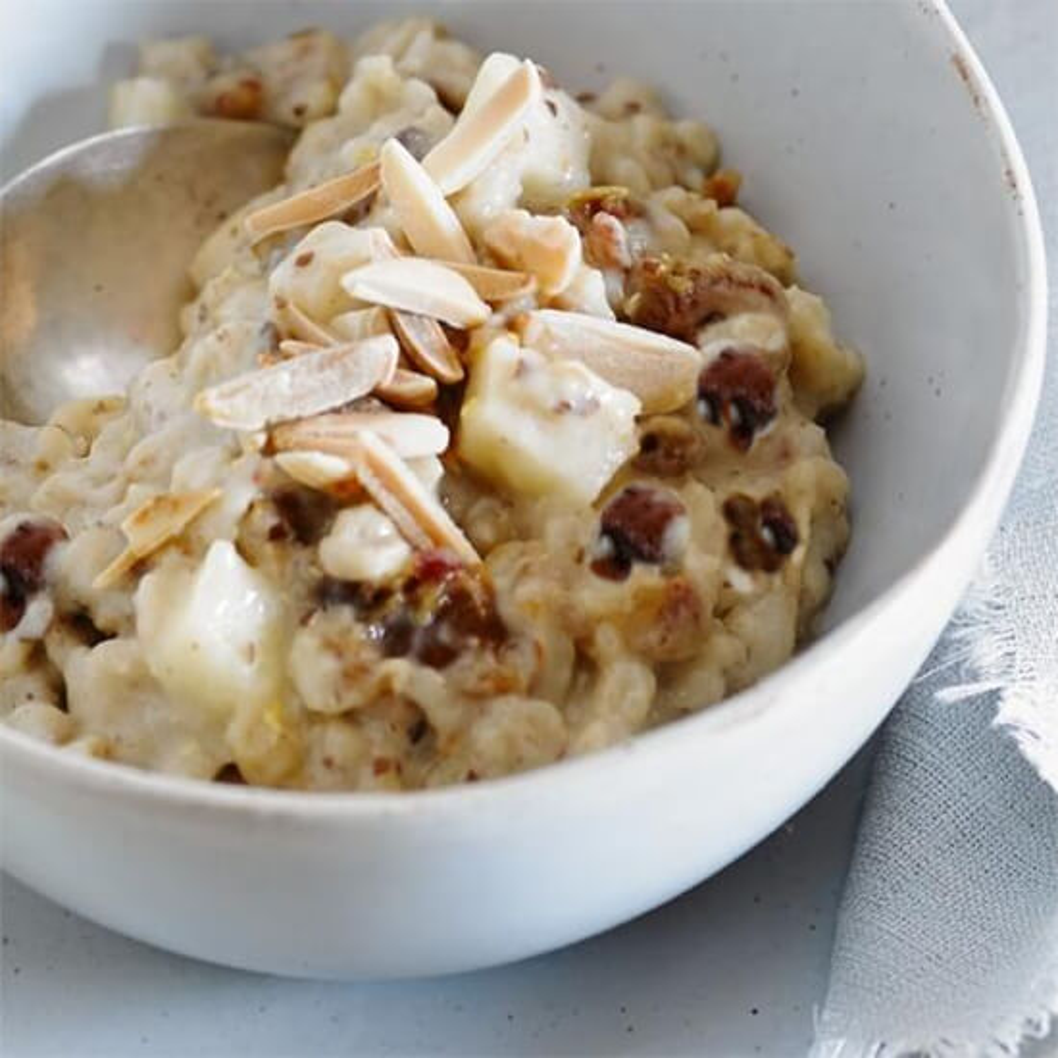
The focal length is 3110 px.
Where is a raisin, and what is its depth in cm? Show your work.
Location: (737, 395)
Edges: (731, 349), (745, 451)
Size in the image = √((745 − 731)² + (451 − 349)²) = 103 px
Real size ≈ 1.1 cm
Distance = focal length × real size / size in the image = 3110 × 1.1 / 103 = 33.2 cm
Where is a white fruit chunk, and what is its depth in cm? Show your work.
Location: (545, 424)
Edges: (468, 391), (629, 456)
Size in the image = √((629 − 468)² + (456 − 391)²) = 174 px
Real size ≈ 1.8 cm
Distance = focal length × real size / size in the image = 3110 × 1.8 / 174 = 32.2 cm
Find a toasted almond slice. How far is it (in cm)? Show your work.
Location: (301, 385)
Edges: (202, 414), (397, 354)
Size in the image = √((397 − 202)² + (414 − 354)²) = 204 px
Real size ≈ 2.1 cm
Distance = focal length × real size / size in the image = 3110 × 2.1 / 204 = 32.0 cm
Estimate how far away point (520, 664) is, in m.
0.30
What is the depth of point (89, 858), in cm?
28.5
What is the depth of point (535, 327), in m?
0.32
